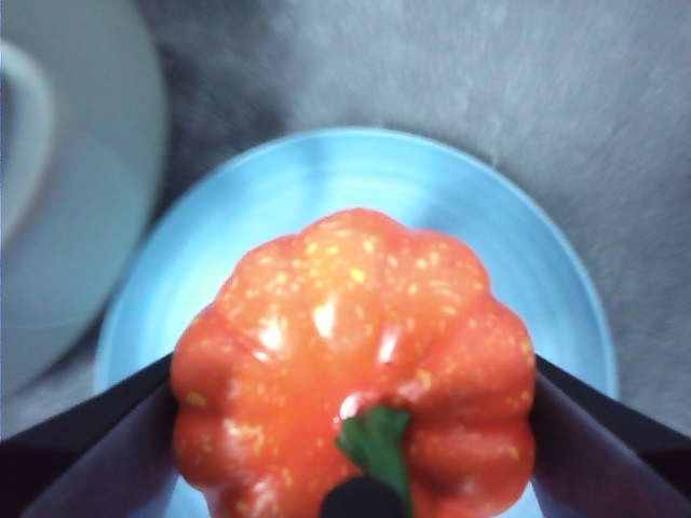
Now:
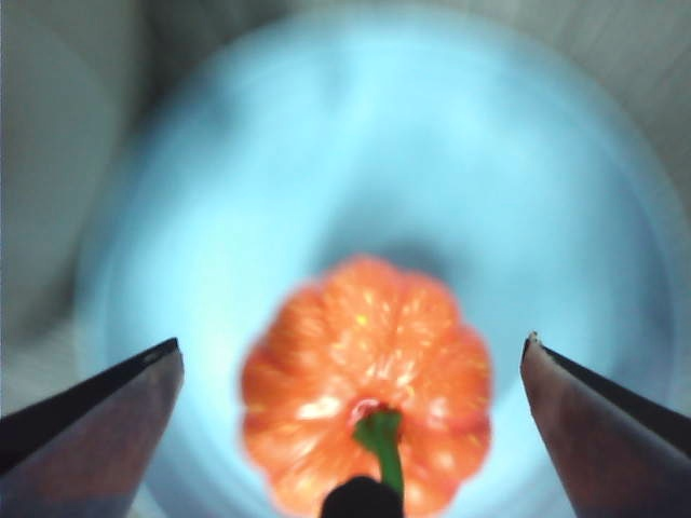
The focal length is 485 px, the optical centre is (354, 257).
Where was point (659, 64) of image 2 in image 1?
[588, 142]
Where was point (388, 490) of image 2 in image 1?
on the gripper
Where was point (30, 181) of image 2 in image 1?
[63, 244]
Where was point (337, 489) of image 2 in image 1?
on the gripper
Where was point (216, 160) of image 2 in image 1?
[215, 224]
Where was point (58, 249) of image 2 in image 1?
[83, 297]
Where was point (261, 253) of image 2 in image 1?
hidden
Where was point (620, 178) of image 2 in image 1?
[547, 239]
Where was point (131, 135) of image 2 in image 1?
[147, 206]
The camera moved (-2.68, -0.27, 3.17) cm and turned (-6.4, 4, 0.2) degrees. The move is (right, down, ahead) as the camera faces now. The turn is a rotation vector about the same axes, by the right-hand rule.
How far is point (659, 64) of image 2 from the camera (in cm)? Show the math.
Same point in image 1: (588, 142)
Lens distortion: small
With the camera's turn undone = (588, 142) rotated by (6.4, -4, -0.2) degrees = (554, 87)
Disparity in x = 554 - 659 = -105 px
Pixels from centre = 554 - 354 = 200 px
Depth = (focal length · move right - pixels from centre · move ahead) / disparity = (485 · (-2.68) - 200 · 3.17) / (-105) = (-1299.8 - 634) / (-105) = -1933.8 / (-105) = 18.4 cm
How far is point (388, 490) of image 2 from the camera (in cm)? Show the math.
Same point in image 1: it moves with the camera, so can't triangulate
Depth by eye ≈ 9.6 cm
